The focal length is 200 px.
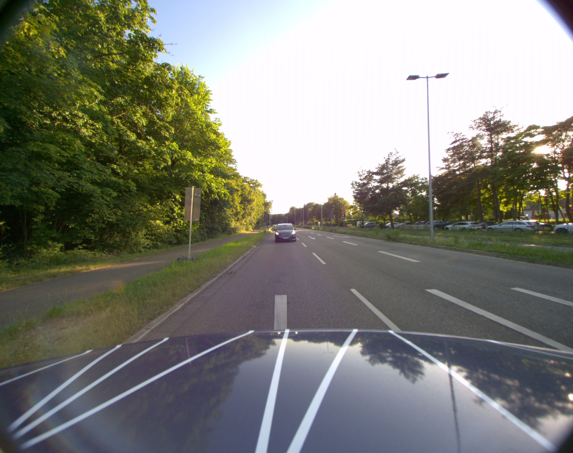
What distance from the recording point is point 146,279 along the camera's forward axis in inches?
221

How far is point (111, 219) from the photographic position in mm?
9092

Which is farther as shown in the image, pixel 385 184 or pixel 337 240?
pixel 385 184

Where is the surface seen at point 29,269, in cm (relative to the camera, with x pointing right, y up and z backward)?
(-975, -155, -761)

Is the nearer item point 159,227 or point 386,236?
point 159,227

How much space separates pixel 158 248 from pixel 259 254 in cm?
606

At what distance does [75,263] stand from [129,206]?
3625 mm

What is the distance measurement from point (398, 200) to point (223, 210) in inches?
1162

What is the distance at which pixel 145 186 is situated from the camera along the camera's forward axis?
34.8 ft

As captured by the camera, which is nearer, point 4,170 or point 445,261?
point 4,170

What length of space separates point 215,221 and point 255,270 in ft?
58.7

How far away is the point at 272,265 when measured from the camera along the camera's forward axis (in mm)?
8462

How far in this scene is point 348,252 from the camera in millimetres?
11036

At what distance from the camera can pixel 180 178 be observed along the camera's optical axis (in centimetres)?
1218

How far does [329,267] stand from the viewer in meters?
7.55

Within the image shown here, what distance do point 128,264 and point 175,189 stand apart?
5624 mm

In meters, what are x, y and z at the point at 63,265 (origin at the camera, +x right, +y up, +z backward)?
(-8.44, -1.37, -7.57)

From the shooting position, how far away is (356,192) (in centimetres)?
4125

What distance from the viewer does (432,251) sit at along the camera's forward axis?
10.4 metres

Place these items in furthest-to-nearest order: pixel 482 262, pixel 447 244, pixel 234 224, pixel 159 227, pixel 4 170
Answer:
pixel 234 224, pixel 159 227, pixel 447 244, pixel 482 262, pixel 4 170

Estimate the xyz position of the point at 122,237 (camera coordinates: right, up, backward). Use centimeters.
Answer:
(-891, -46, -1085)

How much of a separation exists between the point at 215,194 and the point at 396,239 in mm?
13636

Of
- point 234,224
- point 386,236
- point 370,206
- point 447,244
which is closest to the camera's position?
point 447,244
